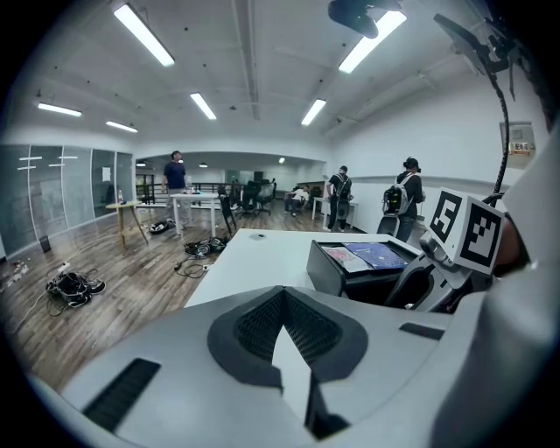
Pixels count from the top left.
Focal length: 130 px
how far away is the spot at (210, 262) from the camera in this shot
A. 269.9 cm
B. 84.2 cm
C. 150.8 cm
C
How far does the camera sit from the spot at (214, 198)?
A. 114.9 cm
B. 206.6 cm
B
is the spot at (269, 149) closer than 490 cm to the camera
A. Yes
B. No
A
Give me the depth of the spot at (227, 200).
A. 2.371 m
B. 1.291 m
A
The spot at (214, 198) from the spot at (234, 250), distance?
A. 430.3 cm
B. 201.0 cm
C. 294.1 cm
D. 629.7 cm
B
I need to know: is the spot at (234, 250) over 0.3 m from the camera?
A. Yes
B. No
A
